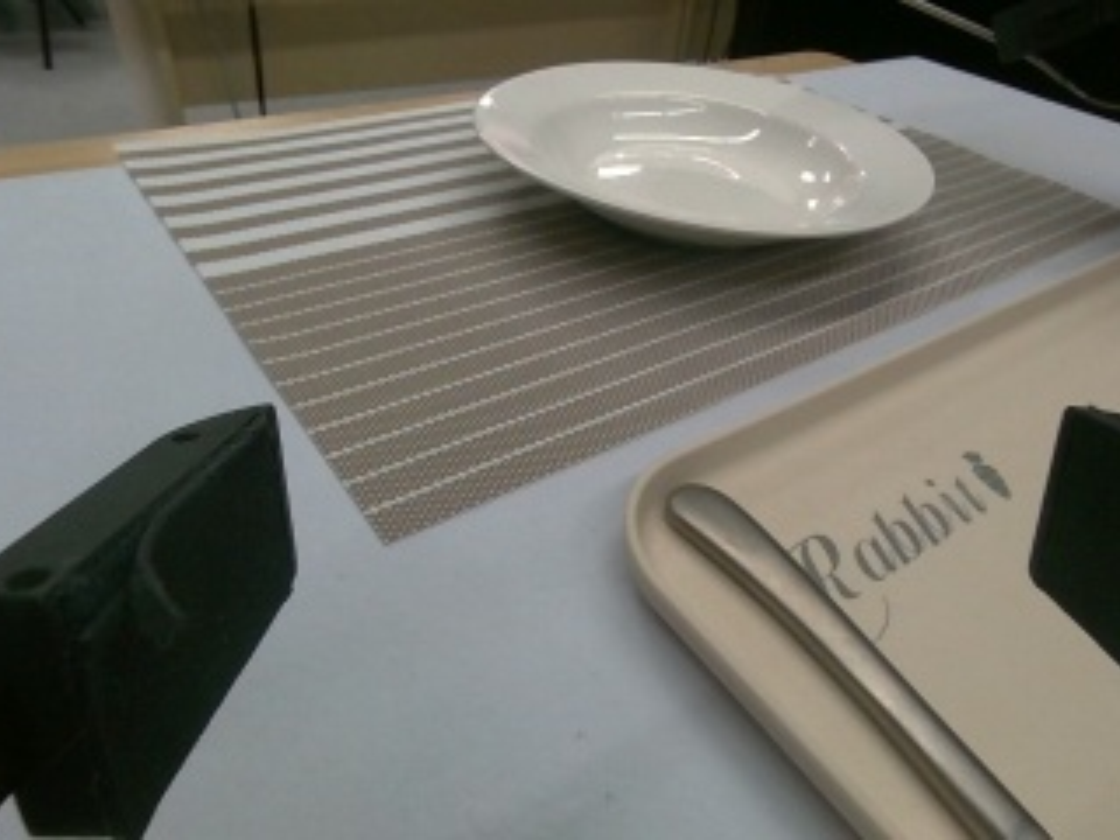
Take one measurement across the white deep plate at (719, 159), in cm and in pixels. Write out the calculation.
Actual span ≈ 20.2 cm
Opposite edges: (478, 123), (932, 188)
Span in pixels = √((932 - 478)² + (188 - 123)²) = 459 px
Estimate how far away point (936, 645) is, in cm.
18.3
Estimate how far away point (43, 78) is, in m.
2.436
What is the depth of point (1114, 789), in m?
0.160
